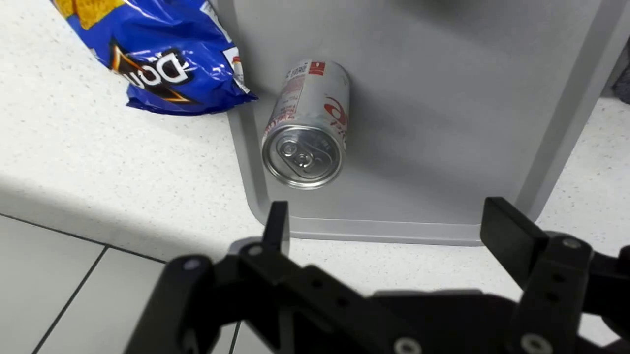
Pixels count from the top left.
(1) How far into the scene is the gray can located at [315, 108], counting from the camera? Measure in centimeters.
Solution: Looks like 23.0 cm.
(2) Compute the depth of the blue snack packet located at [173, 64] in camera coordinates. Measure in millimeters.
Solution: Looks like 260 mm.
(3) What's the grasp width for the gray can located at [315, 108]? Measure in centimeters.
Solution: About 5.3 cm.
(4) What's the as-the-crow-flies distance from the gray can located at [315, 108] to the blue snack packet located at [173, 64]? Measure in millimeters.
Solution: ~114 mm
